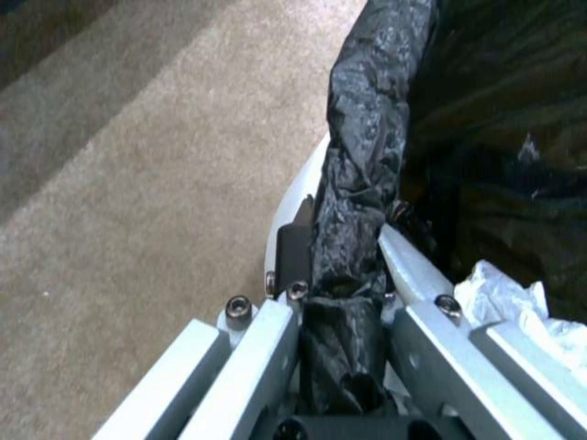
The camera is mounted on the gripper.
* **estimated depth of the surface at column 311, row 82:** 57 centimetres.
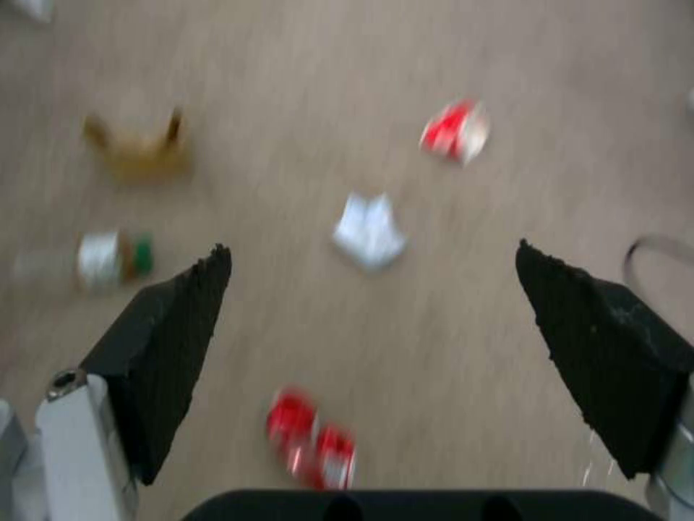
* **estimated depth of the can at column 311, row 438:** 42 centimetres.
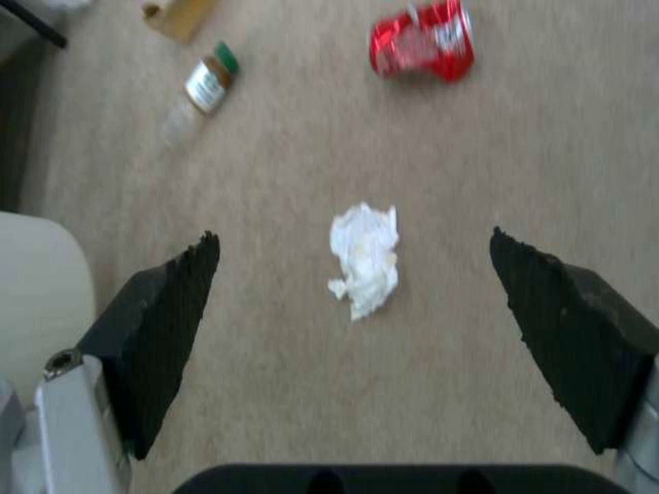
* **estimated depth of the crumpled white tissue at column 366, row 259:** 40 centimetres.
